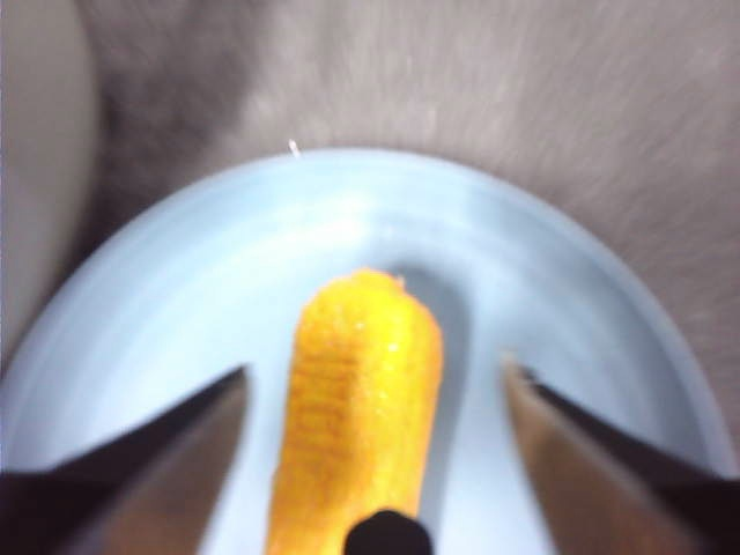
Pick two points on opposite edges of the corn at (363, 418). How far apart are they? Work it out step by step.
Real size ≈ 3.7 cm
Edge pixels: (286, 407), (431, 429)
Size in pixels = √((431 − 286)² + (429 − 407)²) = 147 px
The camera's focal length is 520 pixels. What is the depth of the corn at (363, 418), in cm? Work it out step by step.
Depth = focal length × real size / size in pixels = 520 × 3.7 / 147 = 13.1 cm
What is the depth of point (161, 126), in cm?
19.7
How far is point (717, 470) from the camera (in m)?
0.13
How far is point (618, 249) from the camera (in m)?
0.17
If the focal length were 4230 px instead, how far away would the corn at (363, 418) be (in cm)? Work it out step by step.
Depth = focal length × real size / size in pixels = 4230 × 3.7 / 147 = 106.5 cm
